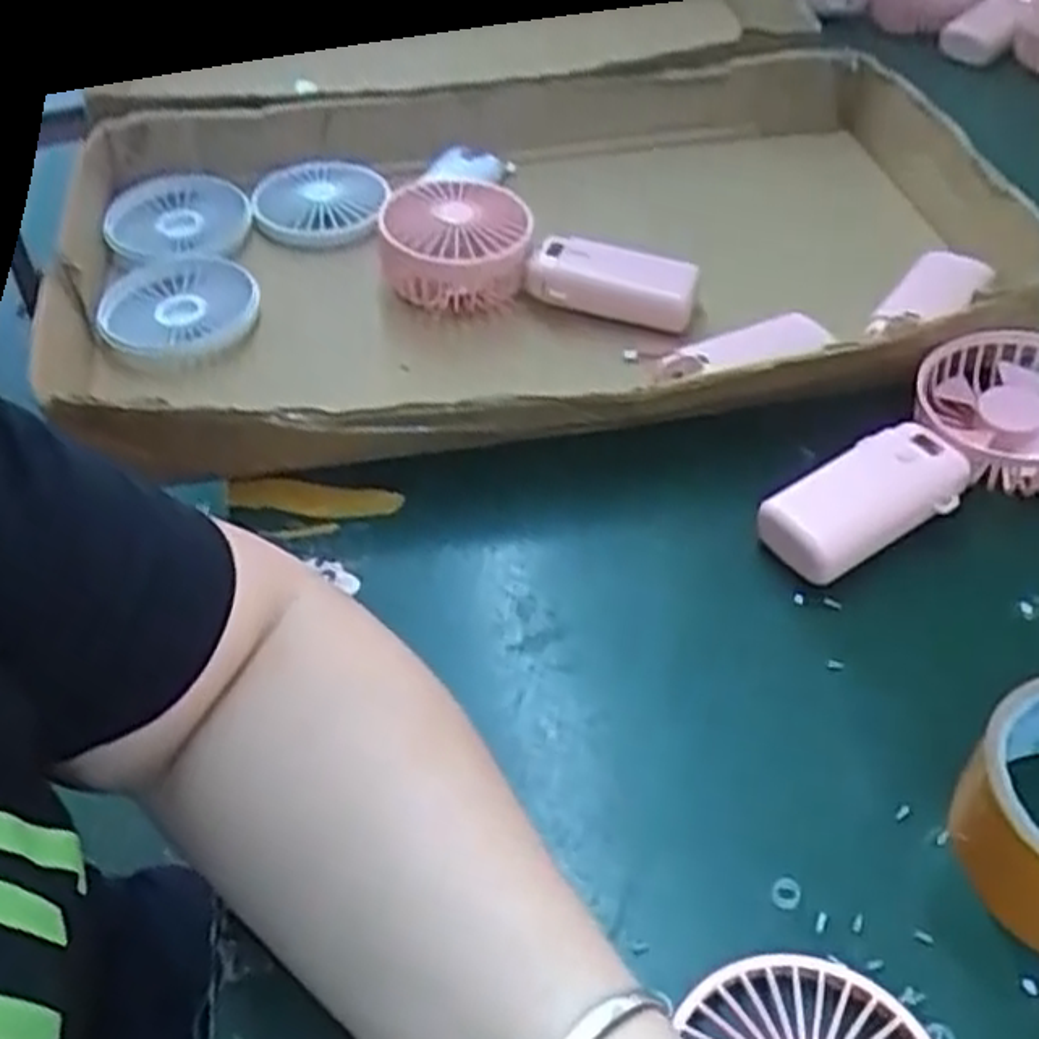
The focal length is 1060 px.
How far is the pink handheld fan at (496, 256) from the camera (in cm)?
59.4
